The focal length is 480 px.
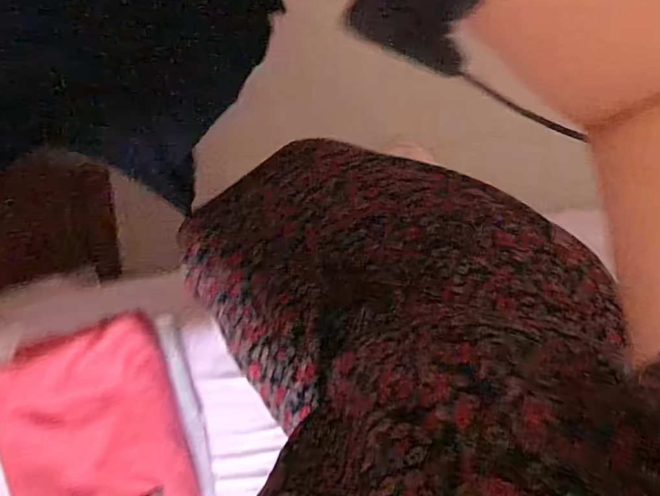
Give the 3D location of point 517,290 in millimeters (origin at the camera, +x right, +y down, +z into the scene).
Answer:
(181, 40, 459)

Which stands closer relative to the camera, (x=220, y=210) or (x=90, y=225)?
(x=220, y=210)

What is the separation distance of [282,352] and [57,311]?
853 millimetres

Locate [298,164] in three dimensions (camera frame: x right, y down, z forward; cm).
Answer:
(-4.5, -12.6, 71.5)

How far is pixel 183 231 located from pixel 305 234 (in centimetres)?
18.0

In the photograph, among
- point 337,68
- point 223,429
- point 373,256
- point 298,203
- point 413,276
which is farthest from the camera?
point 337,68

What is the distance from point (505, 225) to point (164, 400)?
504 millimetres

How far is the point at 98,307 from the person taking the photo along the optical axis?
4.396 ft

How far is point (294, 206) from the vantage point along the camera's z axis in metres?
0.68

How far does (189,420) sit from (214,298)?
169 millimetres

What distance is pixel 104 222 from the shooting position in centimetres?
127.0

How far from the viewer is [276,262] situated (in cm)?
64.6

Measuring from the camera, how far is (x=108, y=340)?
2.254 ft

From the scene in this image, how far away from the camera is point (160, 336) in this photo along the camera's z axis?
698 mm

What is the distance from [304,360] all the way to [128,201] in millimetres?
920

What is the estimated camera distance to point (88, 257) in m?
1.26

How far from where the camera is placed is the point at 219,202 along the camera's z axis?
705mm

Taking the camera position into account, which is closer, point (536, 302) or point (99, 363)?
point (536, 302)

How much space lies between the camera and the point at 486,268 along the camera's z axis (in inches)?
18.93

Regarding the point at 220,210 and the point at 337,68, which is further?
the point at 337,68

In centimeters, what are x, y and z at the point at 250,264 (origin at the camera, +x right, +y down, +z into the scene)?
(-10.1, 1.7, 65.3)

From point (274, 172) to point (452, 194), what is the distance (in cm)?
28.1

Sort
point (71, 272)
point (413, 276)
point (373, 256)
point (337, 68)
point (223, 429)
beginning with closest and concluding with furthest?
point (413, 276) → point (373, 256) → point (223, 429) → point (337, 68) → point (71, 272)
